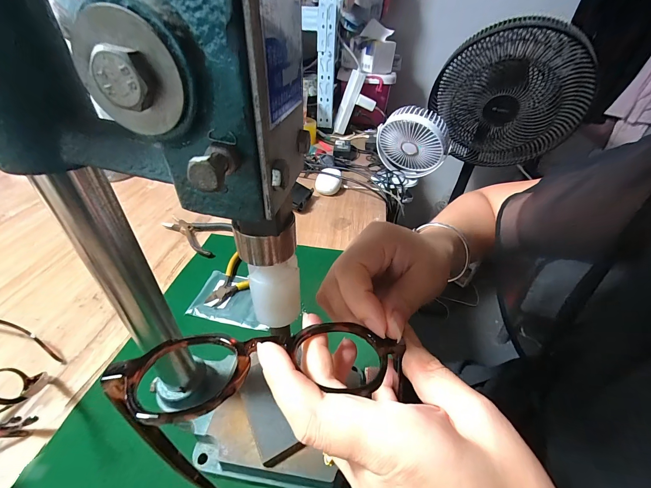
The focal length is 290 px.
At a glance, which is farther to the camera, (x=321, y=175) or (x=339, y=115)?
(x=339, y=115)

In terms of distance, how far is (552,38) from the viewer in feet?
2.336

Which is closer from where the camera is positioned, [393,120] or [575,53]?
[393,120]

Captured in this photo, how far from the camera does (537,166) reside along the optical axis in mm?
1295

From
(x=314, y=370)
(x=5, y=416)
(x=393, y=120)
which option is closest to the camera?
(x=314, y=370)

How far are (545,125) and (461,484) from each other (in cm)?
99.6

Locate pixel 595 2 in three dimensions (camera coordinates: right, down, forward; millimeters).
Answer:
(869, -777, 923)

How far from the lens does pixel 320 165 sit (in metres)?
0.678

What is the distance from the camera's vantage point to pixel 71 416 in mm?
279

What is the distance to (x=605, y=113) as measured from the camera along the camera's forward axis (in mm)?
1125

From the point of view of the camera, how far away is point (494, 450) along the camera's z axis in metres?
0.106

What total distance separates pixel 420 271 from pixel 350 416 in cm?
9.6

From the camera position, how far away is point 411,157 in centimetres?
65.0

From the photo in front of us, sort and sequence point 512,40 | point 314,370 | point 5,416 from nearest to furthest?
point 314,370 < point 5,416 < point 512,40

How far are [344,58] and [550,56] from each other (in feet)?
1.898

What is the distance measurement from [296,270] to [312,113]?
2.869ft

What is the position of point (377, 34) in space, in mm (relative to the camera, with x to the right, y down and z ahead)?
(166, -676, 927)

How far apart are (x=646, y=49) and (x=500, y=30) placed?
2.586ft

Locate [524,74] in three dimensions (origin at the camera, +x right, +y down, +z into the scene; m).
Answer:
(0.542, -0.464, 0.784)

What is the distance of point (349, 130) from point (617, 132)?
42.45 inches

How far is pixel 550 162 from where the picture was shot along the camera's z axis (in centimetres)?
128.5

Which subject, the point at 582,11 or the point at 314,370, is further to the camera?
the point at 582,11

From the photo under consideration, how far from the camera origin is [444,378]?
5.25 inches
